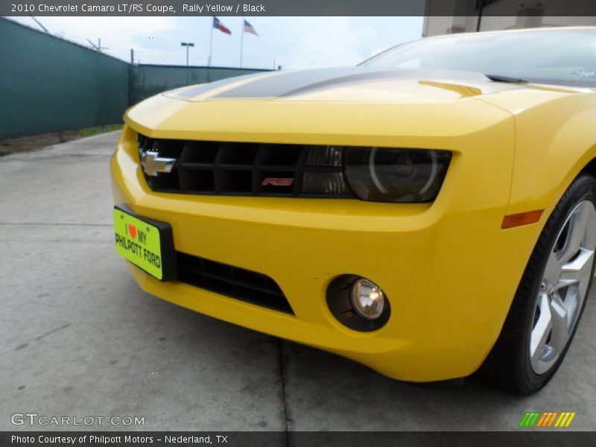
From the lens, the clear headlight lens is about 1.8 m away.
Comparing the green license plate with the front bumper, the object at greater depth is the green license plate.
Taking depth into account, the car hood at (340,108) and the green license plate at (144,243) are 0.7 m apart.
